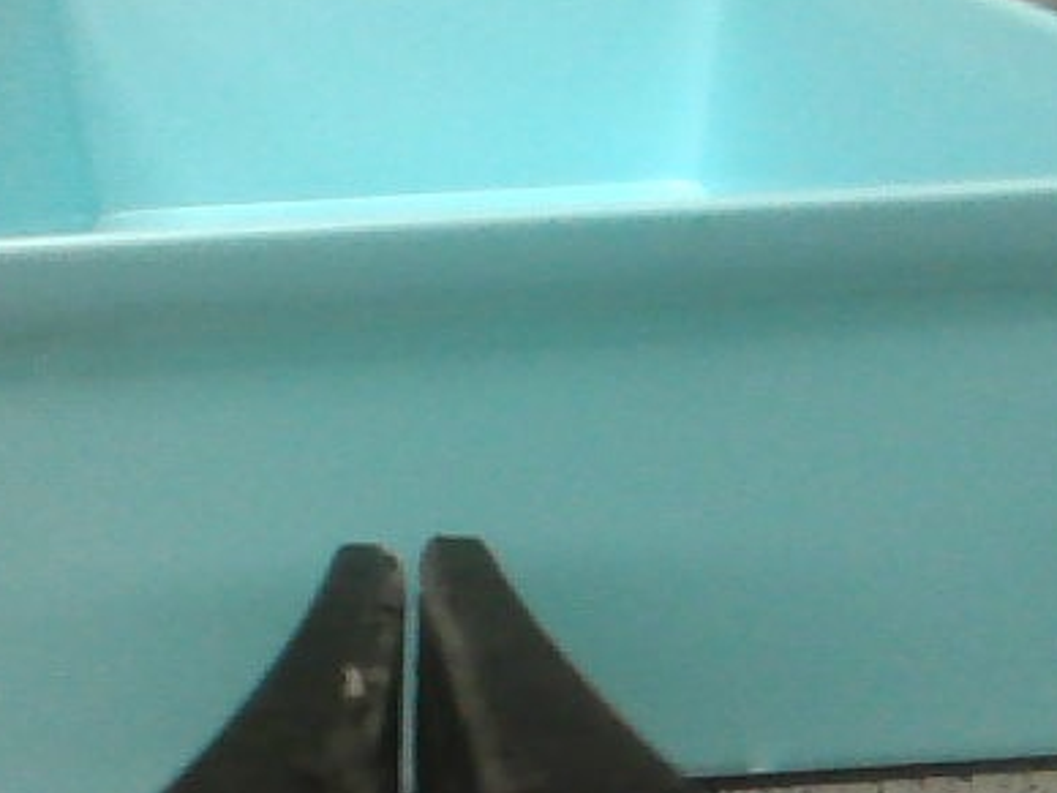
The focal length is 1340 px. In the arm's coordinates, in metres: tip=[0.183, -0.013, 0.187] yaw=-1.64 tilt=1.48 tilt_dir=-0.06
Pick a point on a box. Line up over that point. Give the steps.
Box: at (734, 265)
Spot straight below the gripper: below the picture
Offset right in the picture ≈ 0.044 m
Offset up in the picture ≈ 0.070 m
Picture right, in the arm's axes = (cos(yaw), sin(yaw)) = (cos(-1.64), sin(-1.64)) = (-0.069, -0.998)
Picture up, in the arm's axes = (-sin(yaw), cos(yaw)) = (0.998, -0.069)
Move = offset right * picture right + offset up * picture up = 0.044 * (-0.069, -0.998) + 0.070 * (0.998, -0.069) = (0.067, -0.049) m
Goal = tip + move = (0.183, -0.013) + (0.067, -0.049) = (0.250, -0.062) m
Distance to move = sqrt(0.067^2 + (-0.049)^2) = 0.083 m
Lined up before moving (within 0.02 m)? 0.083 >= 0.02, so no
